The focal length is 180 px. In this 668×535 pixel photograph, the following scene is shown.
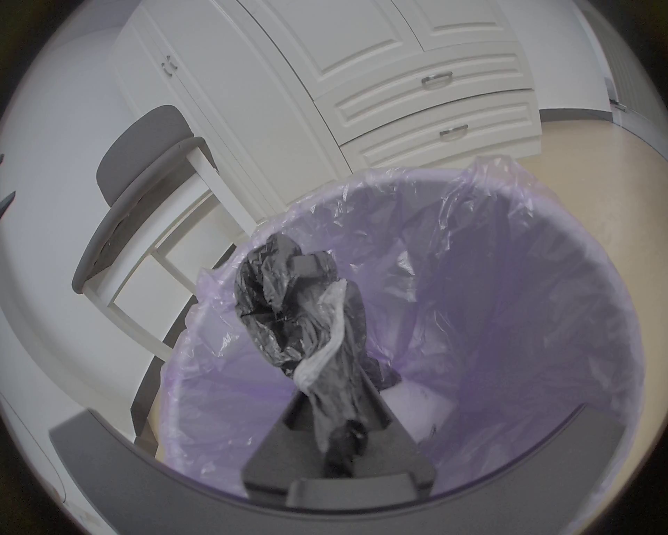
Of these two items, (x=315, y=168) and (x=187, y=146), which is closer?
(x=187, y=146)

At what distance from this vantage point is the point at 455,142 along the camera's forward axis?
479 millimetres

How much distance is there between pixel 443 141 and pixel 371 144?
257 millimetres

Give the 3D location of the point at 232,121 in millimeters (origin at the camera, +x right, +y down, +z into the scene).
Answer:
(-397, -575, 528)

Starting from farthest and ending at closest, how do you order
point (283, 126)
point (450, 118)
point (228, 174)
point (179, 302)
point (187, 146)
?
point (179, 302) > point (228, 174) > point (283, 126) > point (450, 118) > point (187, 146)

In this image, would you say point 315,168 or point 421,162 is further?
point 315,168

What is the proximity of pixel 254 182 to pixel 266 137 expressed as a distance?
208 millimetres

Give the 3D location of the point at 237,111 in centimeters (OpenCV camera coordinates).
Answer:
(-36.9, -59.7, 50.1)

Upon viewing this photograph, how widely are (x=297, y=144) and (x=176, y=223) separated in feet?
1.75

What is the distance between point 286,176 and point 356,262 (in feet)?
2.19

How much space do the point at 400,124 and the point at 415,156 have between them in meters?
0.13

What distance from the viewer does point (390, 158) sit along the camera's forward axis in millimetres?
576

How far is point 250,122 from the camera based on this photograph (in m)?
0.54

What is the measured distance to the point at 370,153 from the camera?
0.58 metres

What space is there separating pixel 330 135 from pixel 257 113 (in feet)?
0.96

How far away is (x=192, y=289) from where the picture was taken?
0.58 meters

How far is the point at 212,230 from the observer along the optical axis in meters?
1.08

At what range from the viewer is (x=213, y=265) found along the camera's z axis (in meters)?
1.05

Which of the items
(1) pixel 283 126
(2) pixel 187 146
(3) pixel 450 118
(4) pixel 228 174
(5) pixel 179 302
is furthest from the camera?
(5) pixel 179 302

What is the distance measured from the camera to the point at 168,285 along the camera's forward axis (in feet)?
2.52

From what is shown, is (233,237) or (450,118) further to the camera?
(233,237)

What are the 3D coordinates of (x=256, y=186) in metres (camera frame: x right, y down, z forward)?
(-0.347, -0.365, 0.733)

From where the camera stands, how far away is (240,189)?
74.7 cm
